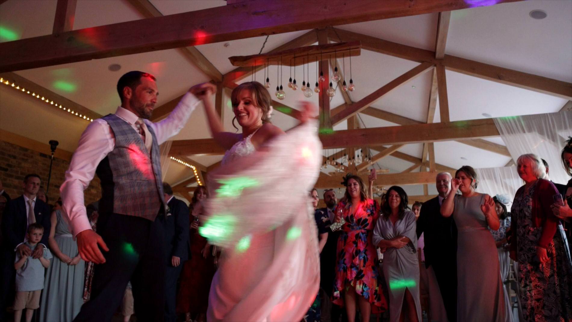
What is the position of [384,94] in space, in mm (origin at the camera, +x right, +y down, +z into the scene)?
(1694, -1140, 7500)

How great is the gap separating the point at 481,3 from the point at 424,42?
3.70 m

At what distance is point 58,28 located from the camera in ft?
15.3

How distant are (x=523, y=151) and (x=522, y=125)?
396mm

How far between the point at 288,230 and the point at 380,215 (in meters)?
2.80

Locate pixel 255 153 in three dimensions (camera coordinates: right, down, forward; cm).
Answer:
(-11, -3, 156)

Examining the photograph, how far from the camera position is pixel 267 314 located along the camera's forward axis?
4.56ft

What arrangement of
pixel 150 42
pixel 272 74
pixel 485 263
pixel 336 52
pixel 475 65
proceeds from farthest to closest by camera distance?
pixel 272 74
pixel 475 65
pixel 336 52
pixel 150 42
pixel 485 263

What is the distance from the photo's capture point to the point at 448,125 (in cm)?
695

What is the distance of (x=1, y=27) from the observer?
223 inches

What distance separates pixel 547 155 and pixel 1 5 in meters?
7.30

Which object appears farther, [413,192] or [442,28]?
[413,192]

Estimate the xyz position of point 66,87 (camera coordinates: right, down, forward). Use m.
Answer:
(-3.64, -1.22, 7.27)

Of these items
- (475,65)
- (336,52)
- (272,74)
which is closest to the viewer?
(336,52)

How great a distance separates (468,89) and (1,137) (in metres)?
8.23

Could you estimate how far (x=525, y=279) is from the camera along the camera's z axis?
3.13m

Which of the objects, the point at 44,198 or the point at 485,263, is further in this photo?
the point at 44,198

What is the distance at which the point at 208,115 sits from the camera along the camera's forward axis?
209cm

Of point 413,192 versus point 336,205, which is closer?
point 336,205

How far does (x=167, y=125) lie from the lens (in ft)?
6.98

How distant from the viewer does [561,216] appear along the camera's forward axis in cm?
289

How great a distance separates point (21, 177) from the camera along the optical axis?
8.06 m

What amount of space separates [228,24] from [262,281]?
320cm
